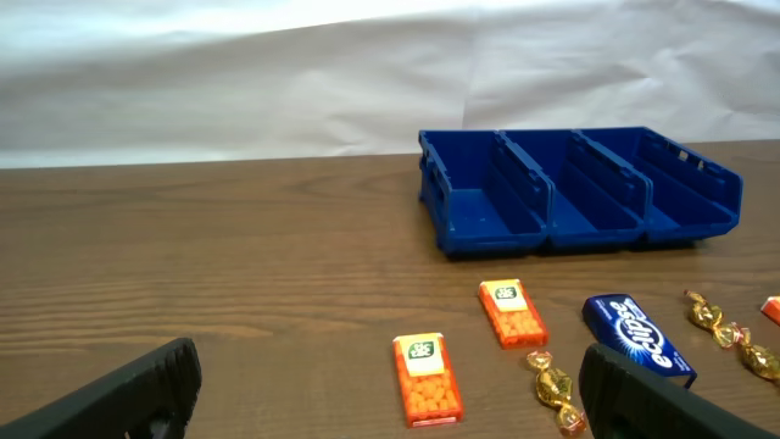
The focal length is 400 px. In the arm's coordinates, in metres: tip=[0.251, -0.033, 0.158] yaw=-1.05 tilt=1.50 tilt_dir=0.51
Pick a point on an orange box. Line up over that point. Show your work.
Orange box: at (427, 378)
Where the gripper would land: below the picture
Gap right in the picture ≈ 0.028 m
Gap up in the picture ≈ 0.114 m
Picture right, in the arm's axes = (cos(yaw), sin(yaw)) = (cos(-1.05), sin(-1.05)) = (0.498, -0.867)
Picture up, in the arm's axes = (-sin(yaw), cos(yaw)) = (0.867, 0.498)
Move = gap right · picture right + gap up · picture up = 0.028 · (0.498, -0.867) + 0.114 · (0.867, 0.498) = (0.113, 0.032) m
Goal = tip + move = (0.251, -0.033) + (0.113, 0.032) = (0.364, -0.001) m
Length of the move = √(0.113² + 0.032²) = 0.117 m
Lined up already (within 0.02 m)? 0.117 ≥ 0.02, so no
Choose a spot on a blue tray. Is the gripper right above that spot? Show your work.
Blue tray: at (527, 189)
Where the gripper would land: below the picture
Gap right in the picture ≈ 0.133 m
Gap up in the picture ≈ 0.304 m
Picture right, in the arm's axes = (cos(yaw), sin(yaw)) = (cos(-1.05), sin(-1.05)) = (0.498, -0.867)
Picture up, in the arm's axes = (-sin(yaw), cos(yaw)) = (0.867, 0.498)
Move = gap right · picture right + gap up · picture up = 0.133 · (0.498, -0.867) + 0.304 · (0.867, 0.498) = (0.330, 0.036) m
Goal = tip + move = (0.251, -0.033) + (0.330, 0.036) = (0.581, 0.003) m
Length of the move = √(0.330² + 0.036²) = 0.332 m
Lined up (within 0.02 m)? 0.332 ≥ 0.02, so no
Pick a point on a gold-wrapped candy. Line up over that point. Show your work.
Gold-wrapped candy: at (553, 382)
Where the gripper would land: below the picture
Gap right in the picture ≈ 0.116 m
Gap up in the picture ≈ 0.117 m
Picture right, in the arm's axes = (cos(yaw), sin(yaw)) = (cos(-1.05), sin(-1.05)) = (0.498, -0.867)
Picture up, in the arm's axes = (-sin(yaw), cos(yaw)) = (0.867, 0.498)
Move = gap right · picture right + gap up · picture up = 0.116 · (0.498, -0.867) + 0.117 · (0.867, 0.498) = (0.159, -0.042) m
Goal = tip + move = (0.251, -0.033) + (0.159, -0.042) = (0.410, -0.075) m
Length of the move = √(0.159² + (-0.042)²) = 0.164 m
Lined up already (within 0.02 m)? 0.164 ≥ 0.02, so no
